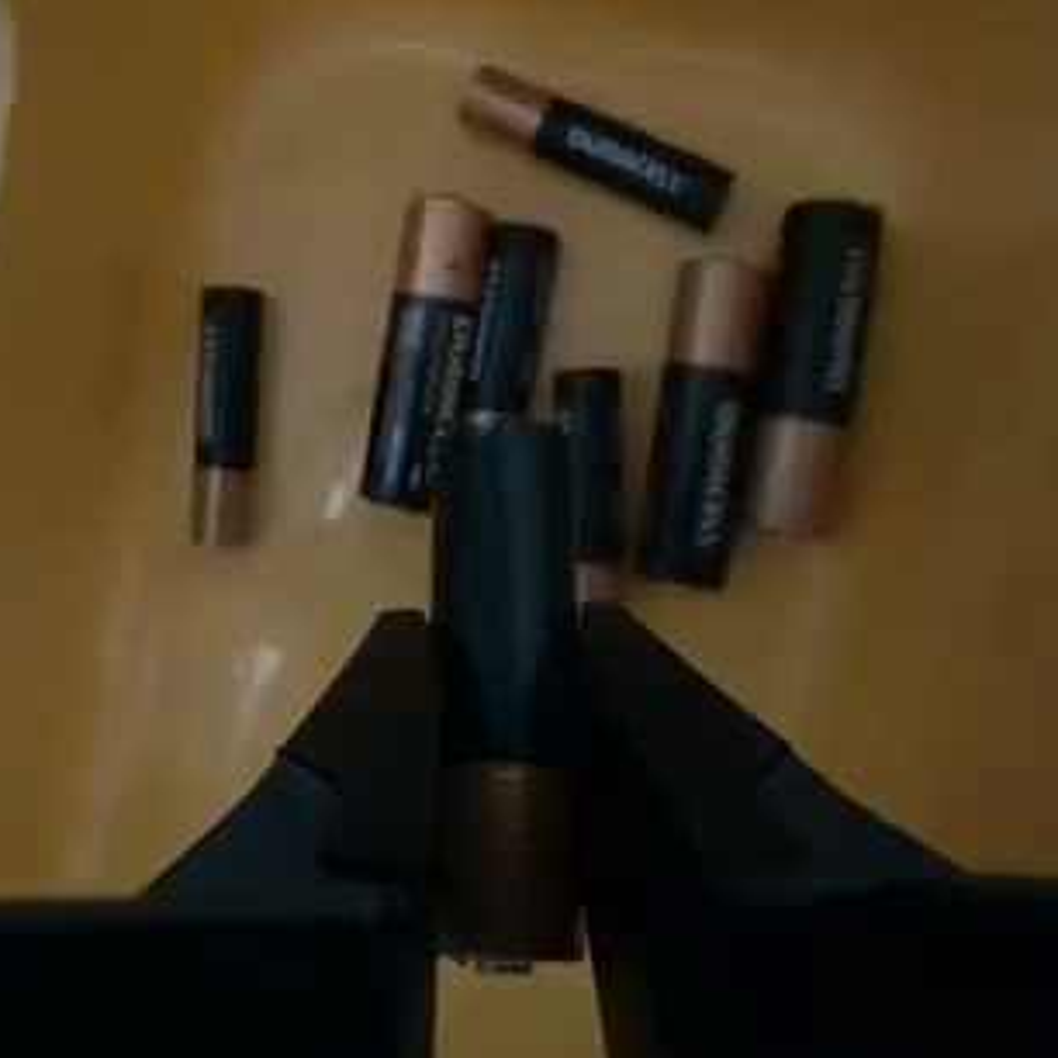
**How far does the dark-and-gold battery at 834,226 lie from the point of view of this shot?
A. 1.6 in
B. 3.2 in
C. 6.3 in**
C. 6.3 in

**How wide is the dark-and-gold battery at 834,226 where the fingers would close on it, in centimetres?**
1.4 cm

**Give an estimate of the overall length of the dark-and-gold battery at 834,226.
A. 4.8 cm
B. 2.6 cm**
A. 4.8 cm

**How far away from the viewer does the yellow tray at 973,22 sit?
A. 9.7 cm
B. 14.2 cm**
B. 14.2 cm

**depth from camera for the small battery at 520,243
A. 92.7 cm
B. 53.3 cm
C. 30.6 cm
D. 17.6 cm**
D. 17.6 cm

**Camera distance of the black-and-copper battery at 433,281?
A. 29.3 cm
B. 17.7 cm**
B. 17.7 cm

